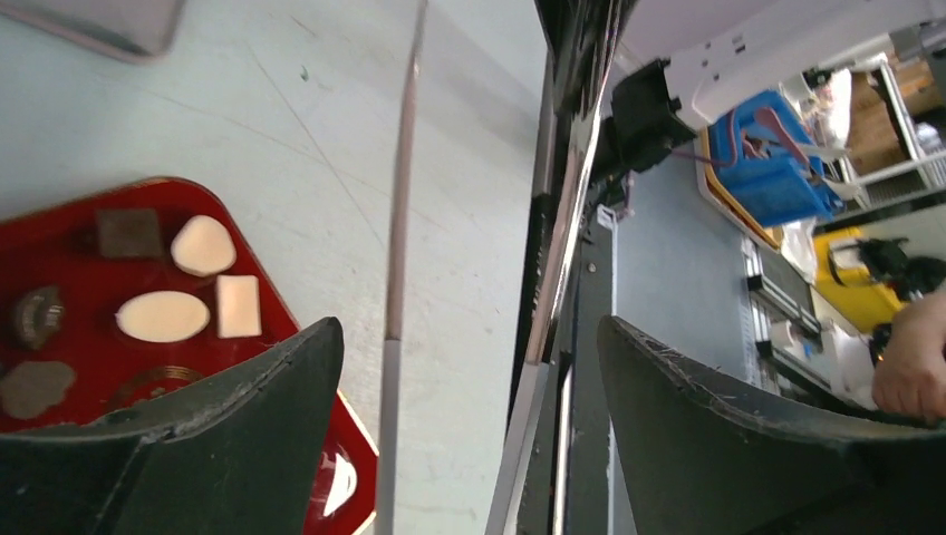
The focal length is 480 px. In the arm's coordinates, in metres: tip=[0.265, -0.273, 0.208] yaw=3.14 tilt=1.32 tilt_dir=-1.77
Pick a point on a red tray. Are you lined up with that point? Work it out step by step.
Red tray: pixel (47, 239)
Where the gripper would land if it went straight down: (273, 390)
Error right in the picture: about -0.125 m
Error up in the picture: about 0.066 m
Picture right, in the arm's axes = (cos(yaw), sin(yaw)) = (cos(3.14), sin(3.14)) = (-1.000, 0.002)
Picture up, in the arm's axes = (-sin(yaw), cos(yaw)) = (-0.002, -1.000)
Move = error right * picture right + error up * picture up = -0.125 * (-1.000, 0.002) + 0.066 * (-0.002, -1.000) = (0.125, -0.066) m
Goal = tip + move = (0.265, -0.273) + (0.125, -0.066) = (0.390, -0.339) m
Distance to move = sqrt(0.125^2 + (-0.066)^2) = 0.141 m
Lined up (within 0.02 m)? 0.141 >= 0.02, so no
